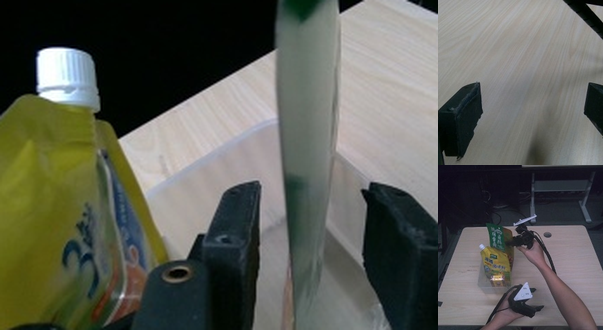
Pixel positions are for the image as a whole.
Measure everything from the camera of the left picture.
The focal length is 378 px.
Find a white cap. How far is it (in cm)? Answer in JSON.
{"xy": [66, 70], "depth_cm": 13.9}
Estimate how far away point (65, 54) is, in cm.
13.9
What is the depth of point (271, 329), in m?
0.260
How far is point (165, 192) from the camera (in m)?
0.237
